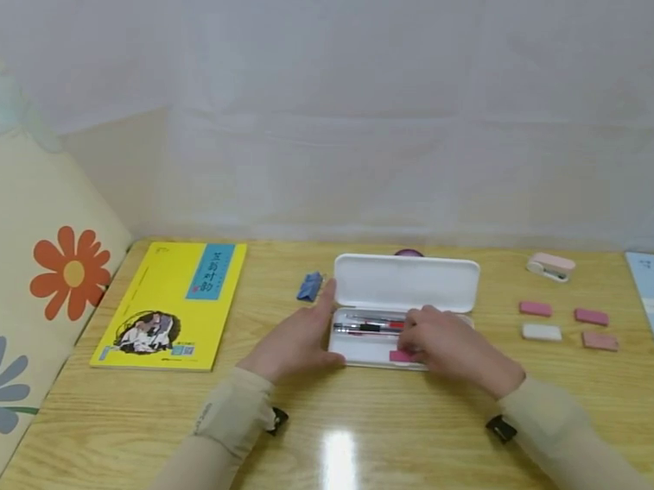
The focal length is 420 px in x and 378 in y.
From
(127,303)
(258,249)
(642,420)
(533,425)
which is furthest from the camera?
(258,249)

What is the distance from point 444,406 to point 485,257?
0.938 feet

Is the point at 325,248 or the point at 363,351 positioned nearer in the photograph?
the point at 363,351

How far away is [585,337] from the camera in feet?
1.90

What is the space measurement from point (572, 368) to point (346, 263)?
0.35 meters

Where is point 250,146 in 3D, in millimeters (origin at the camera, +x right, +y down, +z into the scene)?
(-108, -154, 601)

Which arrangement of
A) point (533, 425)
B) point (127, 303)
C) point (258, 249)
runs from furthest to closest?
point (258, 249) → point (127, 303) → point (533, 425)

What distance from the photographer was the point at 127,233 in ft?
2.35

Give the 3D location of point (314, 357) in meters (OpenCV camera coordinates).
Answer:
(-0.014, 0.148, 0.503)

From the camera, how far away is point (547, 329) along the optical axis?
0.59 meters

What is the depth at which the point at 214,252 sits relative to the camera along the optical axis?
0.71 m

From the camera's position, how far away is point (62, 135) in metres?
0.53

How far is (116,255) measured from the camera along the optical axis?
71.1 centimetres

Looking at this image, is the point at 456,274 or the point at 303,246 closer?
the point at 456,274

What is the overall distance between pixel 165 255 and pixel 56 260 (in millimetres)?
159

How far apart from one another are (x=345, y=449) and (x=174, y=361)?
0.845ft

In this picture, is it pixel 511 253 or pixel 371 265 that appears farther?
pixel 511 253

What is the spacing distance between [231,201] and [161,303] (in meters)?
0.20

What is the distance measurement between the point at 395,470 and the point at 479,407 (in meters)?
0.13

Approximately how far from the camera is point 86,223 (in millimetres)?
631

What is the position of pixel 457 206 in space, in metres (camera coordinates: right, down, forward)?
(0.202, -0.066, 0.640)

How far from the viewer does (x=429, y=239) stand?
2.290 feet

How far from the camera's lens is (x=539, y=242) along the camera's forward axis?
671 millimetres
